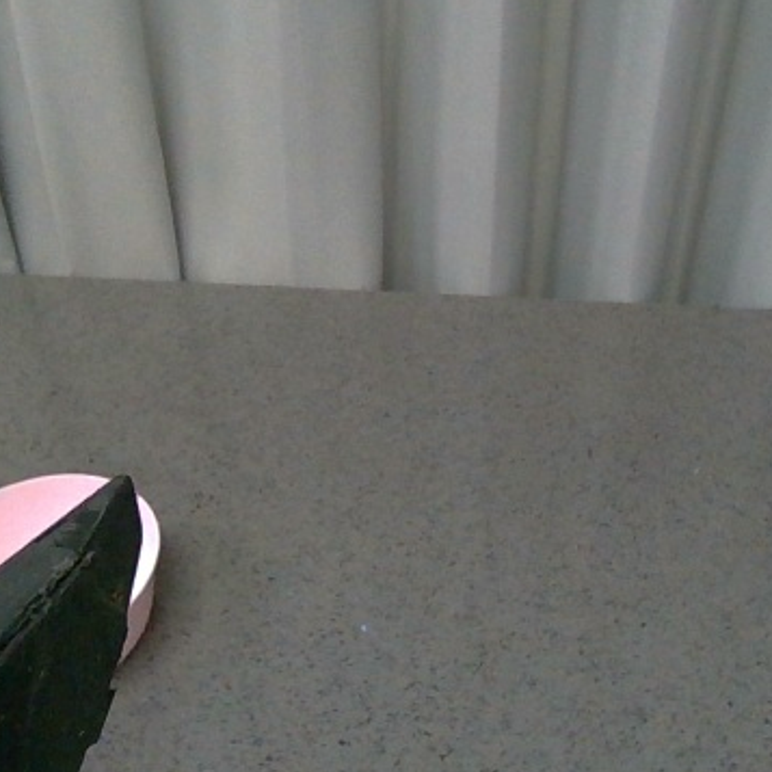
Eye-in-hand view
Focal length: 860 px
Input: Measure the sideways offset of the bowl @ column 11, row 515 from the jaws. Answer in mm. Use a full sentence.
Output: The TCP must translate sideways to align with the bowl @ column 11, row 515, by 215 millimetres left.
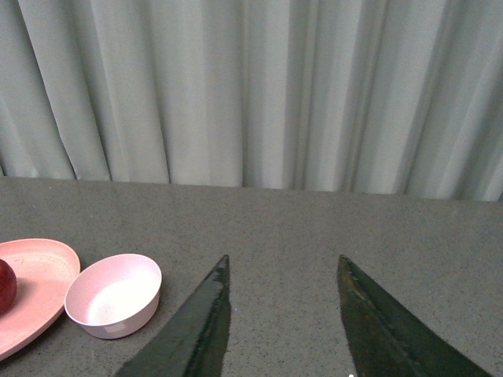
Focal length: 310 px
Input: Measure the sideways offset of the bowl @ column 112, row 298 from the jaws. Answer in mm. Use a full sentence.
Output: The TCP must translate sideways to align with the bowl @ column 112, row 298, by 207 millimetres left.
